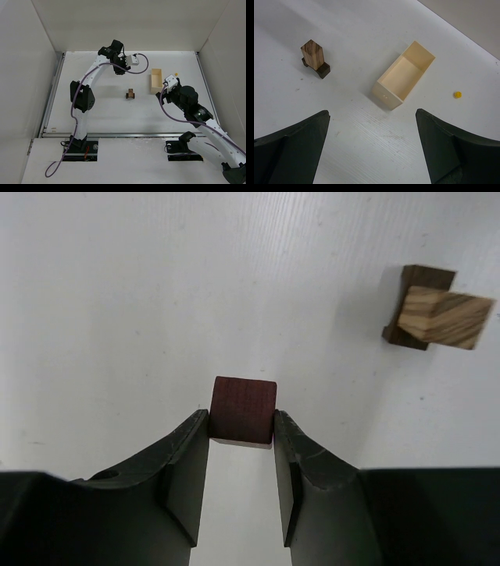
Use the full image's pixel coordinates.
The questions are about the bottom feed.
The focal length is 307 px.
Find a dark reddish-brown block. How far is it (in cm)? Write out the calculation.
Position in the image: (243, 408)
Edges: (239, 445), (245, 379)
Span in pixels = sqrt((245 - 239)^2 + (445 - 379)^2) = 66 px
Real span ≈ 3.0 cm
Distance = focal length * real span / span in pixels = 307 * 3.0 / 66 = 14.0 cm
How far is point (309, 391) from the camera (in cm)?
30.0
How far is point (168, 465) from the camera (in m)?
0.081
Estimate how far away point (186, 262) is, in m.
0.281
